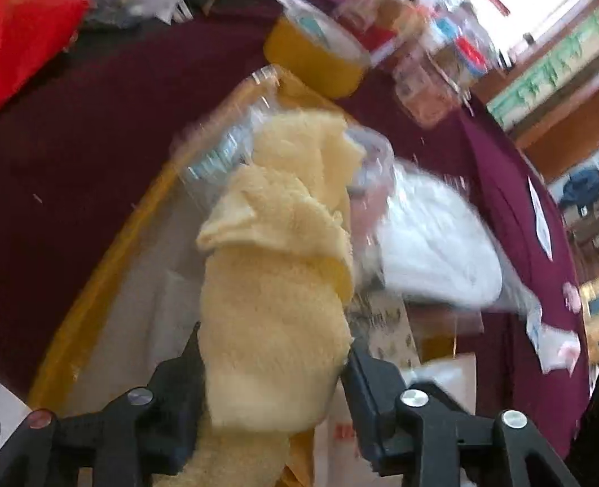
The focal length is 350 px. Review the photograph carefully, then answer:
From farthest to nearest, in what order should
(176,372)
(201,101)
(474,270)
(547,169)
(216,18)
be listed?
(547,169) > (216,18) > (201,101) > (474,270) > (176,372)

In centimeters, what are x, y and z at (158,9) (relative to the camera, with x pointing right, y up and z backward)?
(-36.0, 62.0, -70.7)

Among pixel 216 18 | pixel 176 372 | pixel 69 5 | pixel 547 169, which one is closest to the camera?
pixel 176 372

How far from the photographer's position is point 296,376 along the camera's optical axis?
8.5 cm

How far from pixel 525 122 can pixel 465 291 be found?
59.66 inches

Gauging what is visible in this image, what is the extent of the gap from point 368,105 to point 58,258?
0.360 m

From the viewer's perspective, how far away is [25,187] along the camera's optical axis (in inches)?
5.44

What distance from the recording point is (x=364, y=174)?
5.92 inches

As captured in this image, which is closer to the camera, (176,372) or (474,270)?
(176,372)

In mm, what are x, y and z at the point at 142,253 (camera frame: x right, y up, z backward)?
(-66, -4, -136)

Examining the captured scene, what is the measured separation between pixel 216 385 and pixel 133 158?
0.156 meters

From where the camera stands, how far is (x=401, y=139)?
0.390 metres

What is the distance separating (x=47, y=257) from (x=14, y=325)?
0.038 m

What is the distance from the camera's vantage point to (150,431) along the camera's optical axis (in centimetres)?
6.5

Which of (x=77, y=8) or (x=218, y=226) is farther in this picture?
(x=77, y=8)

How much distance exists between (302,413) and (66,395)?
8.4cm

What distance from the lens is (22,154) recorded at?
0.470 ft

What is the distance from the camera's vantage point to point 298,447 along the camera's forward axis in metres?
0.117

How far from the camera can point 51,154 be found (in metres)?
0.154

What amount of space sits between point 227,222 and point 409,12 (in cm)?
45.5

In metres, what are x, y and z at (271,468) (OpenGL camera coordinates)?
(-0.007, -0.063, -0.082)

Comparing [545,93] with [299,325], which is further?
[545,93]

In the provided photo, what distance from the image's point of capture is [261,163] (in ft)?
0.350
